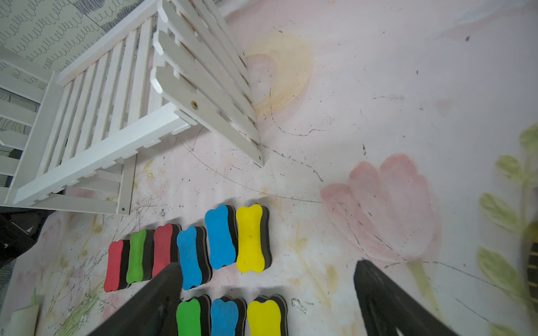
Tell me which way, left or right, the TCP should go for the red eraser near (x=118, y=250).

left

what depth is the blue eraser near (x=221, y=225) at
In inches, please. Digits only.

9.8

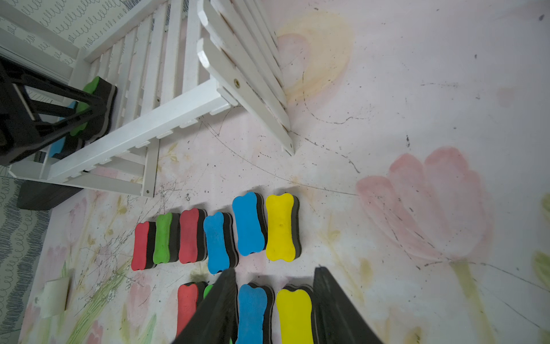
Tell me which way, left or right, the TCP should go for the blue eraser near (x=247, y=204).

left

what depth is the blue eraser near (x=247, y=204) at
In inches, please. Digits only.

10.0

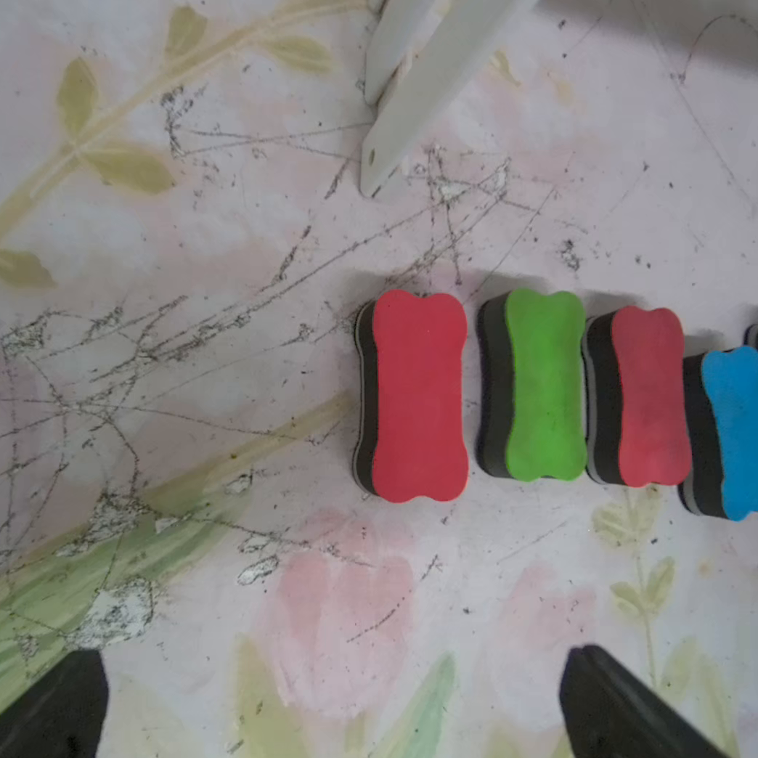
Tell me which way, left or right, the TCP should go for the red eraser near (x=413, y=330).

right

what depth is the red eraser near (x=413, y=330) at
In inches, please. Digits only.

7.0

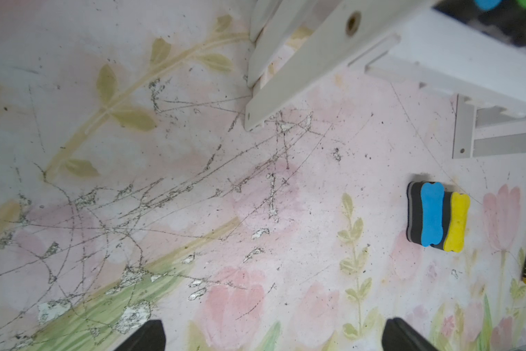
Tell me which way, left or right, the TCP should go for the blue eraser near (x=431, y=189).

right

what depth is the blue eraser near (x=431, y=189) at
In inches, please. Digits only.

10.8

